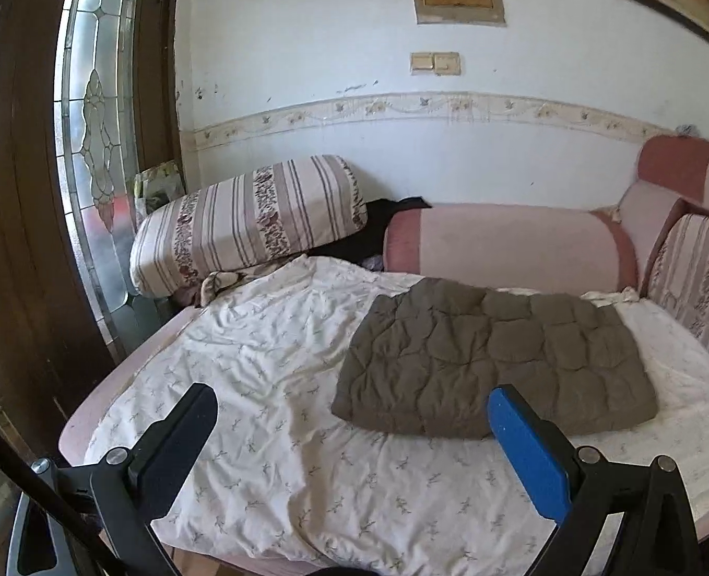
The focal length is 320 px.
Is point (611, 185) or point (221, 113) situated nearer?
point (611, 185)

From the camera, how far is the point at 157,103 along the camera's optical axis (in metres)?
0.954

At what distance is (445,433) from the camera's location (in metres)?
0.400

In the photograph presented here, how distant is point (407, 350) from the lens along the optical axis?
48.2 centimetres

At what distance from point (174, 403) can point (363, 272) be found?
1.972 feet

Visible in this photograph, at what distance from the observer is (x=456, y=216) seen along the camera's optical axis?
2.988ft

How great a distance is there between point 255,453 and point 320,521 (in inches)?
5.70

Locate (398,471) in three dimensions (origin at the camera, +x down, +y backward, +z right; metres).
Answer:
(0.240, -0.370, 0.057)

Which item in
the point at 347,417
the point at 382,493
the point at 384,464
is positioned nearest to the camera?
the point at 382,493

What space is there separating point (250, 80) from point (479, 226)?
1028 mm

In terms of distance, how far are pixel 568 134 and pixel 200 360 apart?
1.324 metres

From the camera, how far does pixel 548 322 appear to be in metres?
0.488

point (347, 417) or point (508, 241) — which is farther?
point (508, 241)

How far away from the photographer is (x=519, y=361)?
427 millimetres

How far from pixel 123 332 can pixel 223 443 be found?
830 mm

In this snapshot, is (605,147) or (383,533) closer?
(383,533)

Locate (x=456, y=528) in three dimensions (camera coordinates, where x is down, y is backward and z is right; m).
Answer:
(0.278, -0.283, 0.119)

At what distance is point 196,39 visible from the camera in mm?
995

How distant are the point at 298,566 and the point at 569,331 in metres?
0.541

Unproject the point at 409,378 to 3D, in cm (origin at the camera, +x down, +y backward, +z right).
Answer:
(12.7, -43.6, 7.7)

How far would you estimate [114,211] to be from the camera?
871 mm

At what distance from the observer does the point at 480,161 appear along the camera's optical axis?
1.002 m

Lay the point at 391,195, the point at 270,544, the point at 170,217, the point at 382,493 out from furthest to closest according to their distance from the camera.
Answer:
the point at 391,195 → the point at 170,217 → the point at 382,493 → the point at 270,544
